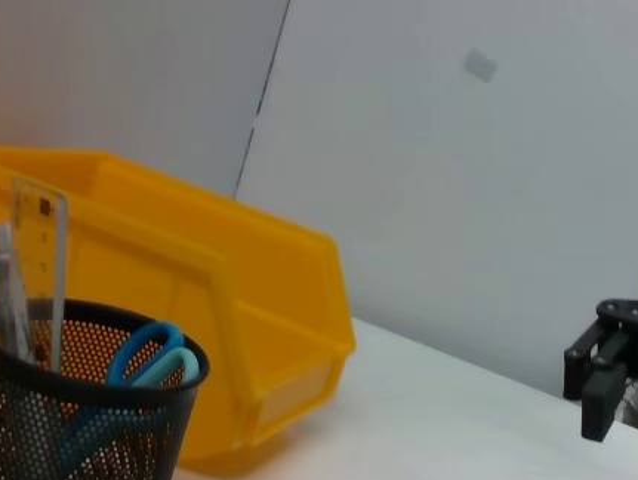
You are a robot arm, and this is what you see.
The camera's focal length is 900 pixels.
> How far back from the lens is the spot at pixel <570, 368>, in metres? Just the number.
0.395
> How much distance separates the camera from the spot at pixel <56, 400>, in metres? Just the number.
0.297
> How long would a straight line from the spot at pixel <151, 414> to the spot at pixel <546, 434> be, in metres? Just the number.
0.453
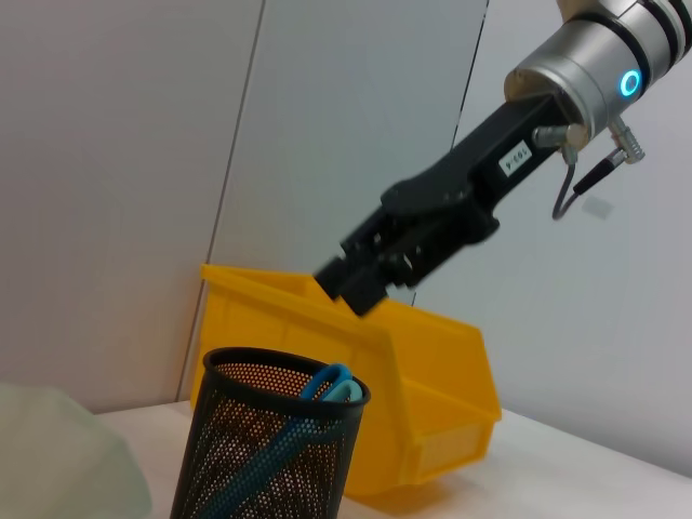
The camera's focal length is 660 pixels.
> How far back from the lens is the spot at pixel <84, 334>, in metres? Just the number.
0.473
> How much distance separates the camera from the spot at pixel <501, 178>, in metres? Just the number.
0.353
> How long would a straight line from the scissors located at <325, 383> to the spot at pixel <333, 424> be, in metres? Just the number.
0.055
